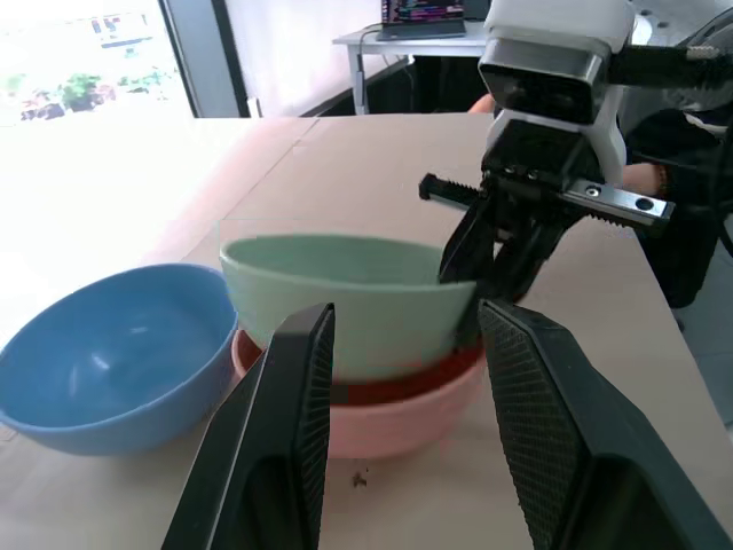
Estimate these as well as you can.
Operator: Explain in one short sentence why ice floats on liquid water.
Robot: Ice floats because it is less dense than liquid water.
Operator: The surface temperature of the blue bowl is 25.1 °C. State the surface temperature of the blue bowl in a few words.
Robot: 25.1 °C
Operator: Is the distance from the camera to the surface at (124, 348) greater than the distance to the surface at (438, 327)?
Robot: yes
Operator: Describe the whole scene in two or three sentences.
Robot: A robot gripper holds a pale green bowl over a pink bowl on a light tabletop, with a blue bowl to the left. The dark jaws of another gripper reach in from the bottom of the view. Behind them are a bright window or doorway, a desk with a laptop, and part of a person at the right.
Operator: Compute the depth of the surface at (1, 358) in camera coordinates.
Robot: ~9.7 inches
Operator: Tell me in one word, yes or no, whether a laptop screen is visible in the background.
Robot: Yes
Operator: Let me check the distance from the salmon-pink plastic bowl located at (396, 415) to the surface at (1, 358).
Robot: ~8.9 inches
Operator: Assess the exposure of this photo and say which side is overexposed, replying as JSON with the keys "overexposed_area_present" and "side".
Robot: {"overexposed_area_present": true, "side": "left"}
